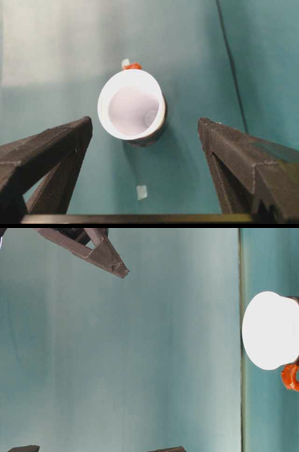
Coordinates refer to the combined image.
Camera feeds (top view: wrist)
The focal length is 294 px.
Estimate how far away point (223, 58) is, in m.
0.43
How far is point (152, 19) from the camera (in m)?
0.46
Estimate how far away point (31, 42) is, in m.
0.45
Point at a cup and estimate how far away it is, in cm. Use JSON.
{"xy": [131, 107], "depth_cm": 37.9}
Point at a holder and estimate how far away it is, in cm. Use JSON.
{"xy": [149, 137], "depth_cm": 35.4}
